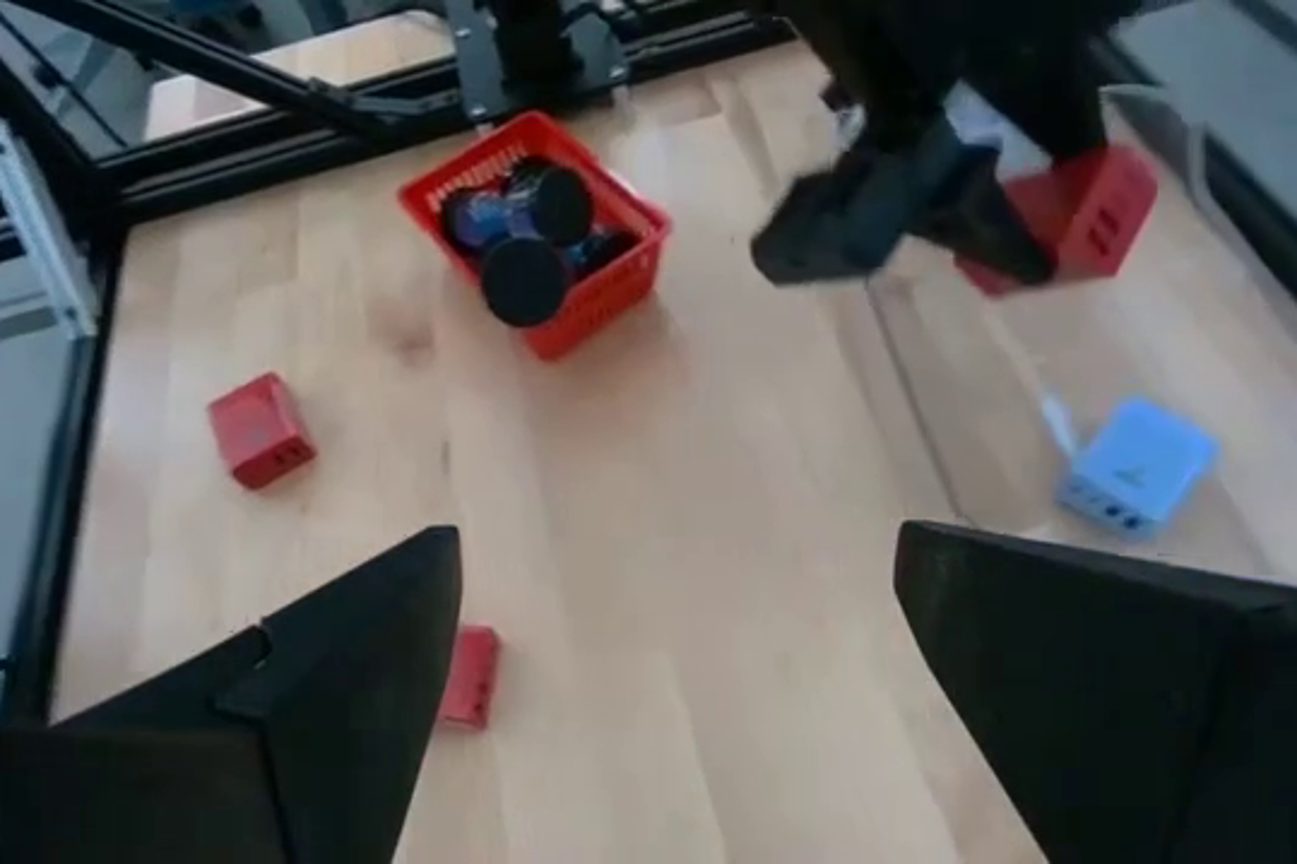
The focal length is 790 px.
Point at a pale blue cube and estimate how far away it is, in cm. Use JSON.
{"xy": [1144, 458], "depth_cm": 36.6}
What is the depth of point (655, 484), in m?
0.429
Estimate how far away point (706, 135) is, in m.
0.564
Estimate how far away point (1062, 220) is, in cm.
27.3
